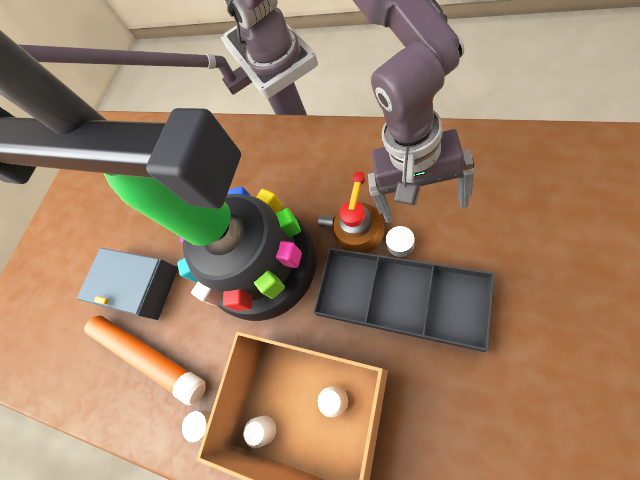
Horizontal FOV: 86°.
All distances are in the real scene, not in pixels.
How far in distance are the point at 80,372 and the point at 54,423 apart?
0.396 feet

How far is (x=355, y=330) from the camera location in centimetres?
72.2

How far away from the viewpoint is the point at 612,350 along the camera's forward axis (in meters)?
0.60

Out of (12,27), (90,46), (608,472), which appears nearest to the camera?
(608,472)

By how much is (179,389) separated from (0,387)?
0.58m

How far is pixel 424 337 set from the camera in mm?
655

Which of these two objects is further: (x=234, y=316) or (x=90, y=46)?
(x=90, y=46)

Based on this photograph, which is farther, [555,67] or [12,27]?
[12,27]

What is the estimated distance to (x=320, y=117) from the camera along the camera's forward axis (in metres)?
0.96

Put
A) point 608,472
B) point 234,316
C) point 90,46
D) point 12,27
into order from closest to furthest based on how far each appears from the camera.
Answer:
point 608,472, point 234,316, point 12,27, point 90,46

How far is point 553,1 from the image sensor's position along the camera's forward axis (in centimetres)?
180.3

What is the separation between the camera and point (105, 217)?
102.9 centimetres

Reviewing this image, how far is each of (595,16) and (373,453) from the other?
235.6cm

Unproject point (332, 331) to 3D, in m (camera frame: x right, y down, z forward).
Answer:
(0.027, 0.197, 0.733)

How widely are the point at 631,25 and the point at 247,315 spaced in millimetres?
2325

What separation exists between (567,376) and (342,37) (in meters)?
2.23

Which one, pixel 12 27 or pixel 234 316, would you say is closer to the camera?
pixel 234 316

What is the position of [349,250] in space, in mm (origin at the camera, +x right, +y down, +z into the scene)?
(67, 24, 773)

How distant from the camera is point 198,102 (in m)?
2.30

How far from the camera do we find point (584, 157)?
0.74 meters

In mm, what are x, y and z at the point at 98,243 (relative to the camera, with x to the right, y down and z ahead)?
(-649, 10, 997)

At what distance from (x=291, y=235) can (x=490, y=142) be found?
0.52 metres

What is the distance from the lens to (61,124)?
351 millimetres
